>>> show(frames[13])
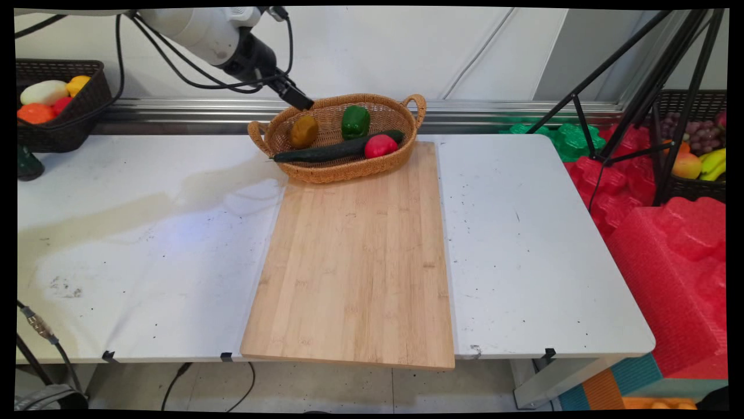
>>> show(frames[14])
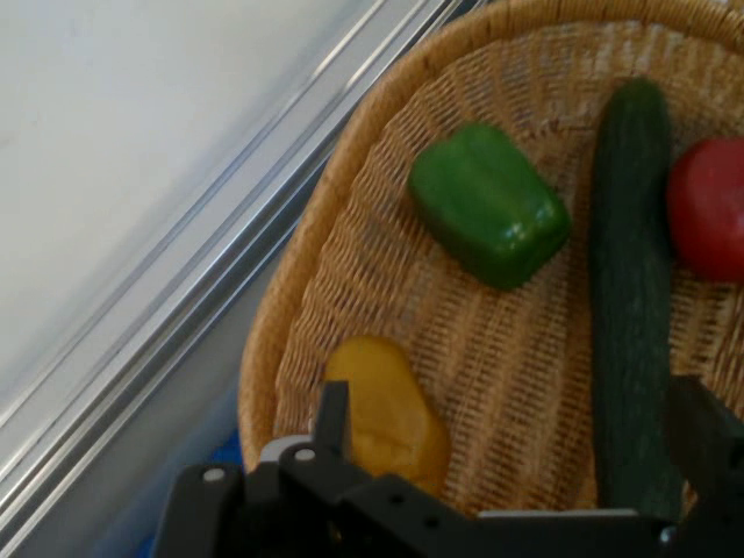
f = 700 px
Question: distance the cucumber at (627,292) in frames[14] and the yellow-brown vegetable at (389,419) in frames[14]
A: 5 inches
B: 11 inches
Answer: A

